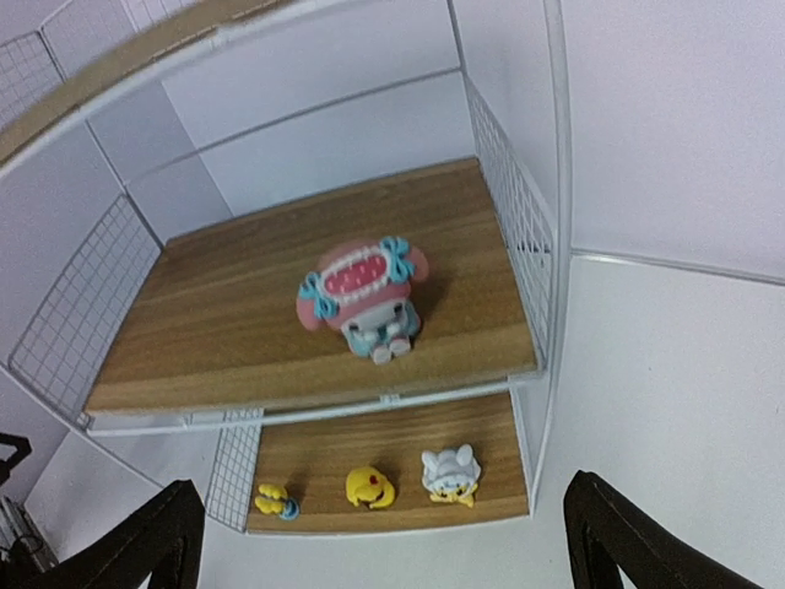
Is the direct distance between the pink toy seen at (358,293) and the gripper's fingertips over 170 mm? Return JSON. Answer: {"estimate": false}
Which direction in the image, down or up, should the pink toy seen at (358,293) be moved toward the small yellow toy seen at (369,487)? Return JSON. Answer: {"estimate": "down"}
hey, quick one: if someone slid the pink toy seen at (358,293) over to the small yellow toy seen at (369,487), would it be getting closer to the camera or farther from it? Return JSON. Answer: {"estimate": "farther"}
